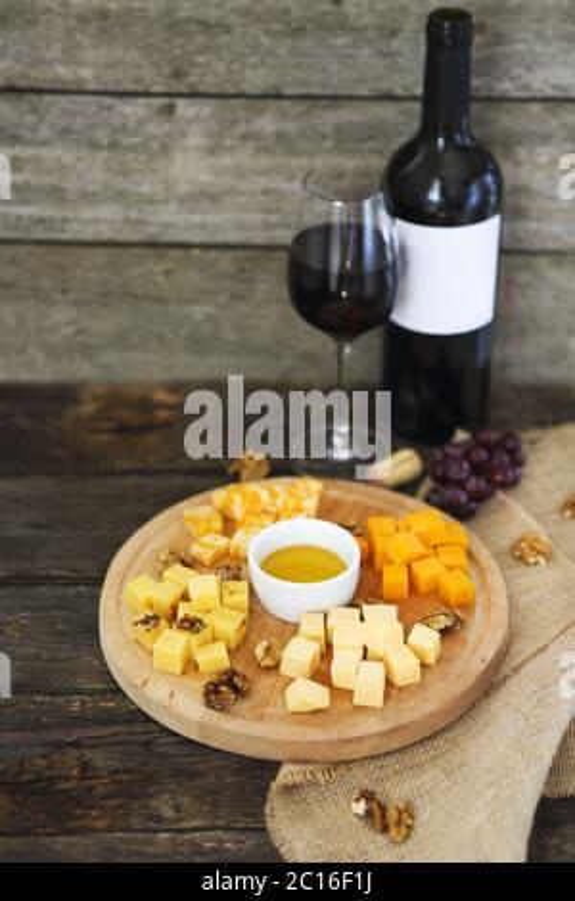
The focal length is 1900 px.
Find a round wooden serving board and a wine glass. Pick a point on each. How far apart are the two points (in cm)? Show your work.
Round wooden serving board: pixel (269, 687), depth ≈ 115.3 cm
Wine glass: pixel (342, 280), depth ≈ 129.8 cm
Gap across the image ≈ 26.4 cm
Depth gap = 129.8 - 115.3 = 14.5 cm
Distance = sqrt(gap across the image^2 + depth gap^2) = sqrt(26.4^2 + 14.5^2) = 30.1 cm
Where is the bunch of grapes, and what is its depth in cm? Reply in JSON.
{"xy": [474, 472], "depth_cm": 134.1}
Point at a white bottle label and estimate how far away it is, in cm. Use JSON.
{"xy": [447, 277], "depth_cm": 131.6}
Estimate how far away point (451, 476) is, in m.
1.319
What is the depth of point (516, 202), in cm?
142.9
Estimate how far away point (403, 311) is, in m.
1.347
